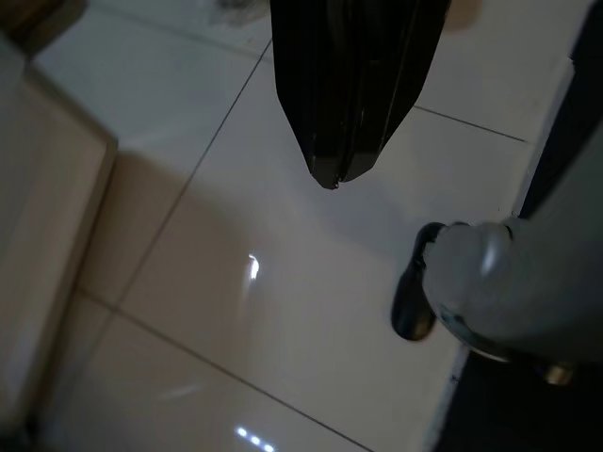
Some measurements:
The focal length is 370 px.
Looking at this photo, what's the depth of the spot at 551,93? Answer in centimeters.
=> roughly 68.0 cm
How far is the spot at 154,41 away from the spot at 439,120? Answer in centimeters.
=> roughly 63.2 cm
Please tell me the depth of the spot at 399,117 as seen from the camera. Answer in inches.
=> roughly 3.2 in
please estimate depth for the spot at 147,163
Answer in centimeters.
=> roughly 74.8 cm
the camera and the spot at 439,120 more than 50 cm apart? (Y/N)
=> Y
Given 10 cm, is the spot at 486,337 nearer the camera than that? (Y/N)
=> N
